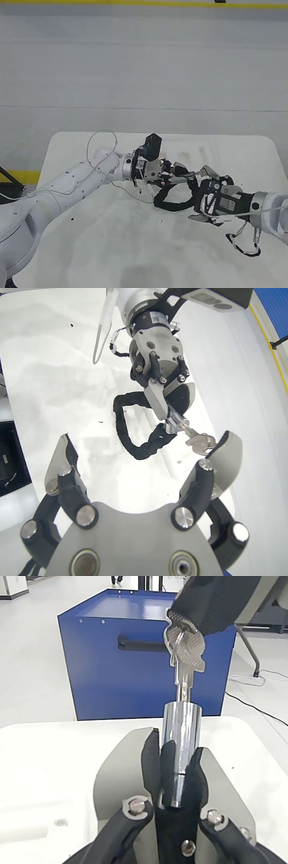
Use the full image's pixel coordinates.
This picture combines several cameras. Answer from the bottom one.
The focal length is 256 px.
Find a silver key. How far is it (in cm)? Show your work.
Position in the image: (186, 654)
Endpoints: (170, 657), (204, 650)
Span in pixels = √((204 - 170)² + (657 - 650)²) = 35 px
Actual span ≈ 1.8 cm
Depth = focal length × actual span / span in pixels = 256 × 1.8 / 35 = 13.2 cm
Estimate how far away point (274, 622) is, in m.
4.242
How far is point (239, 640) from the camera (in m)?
3.720
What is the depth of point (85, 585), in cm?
543.2
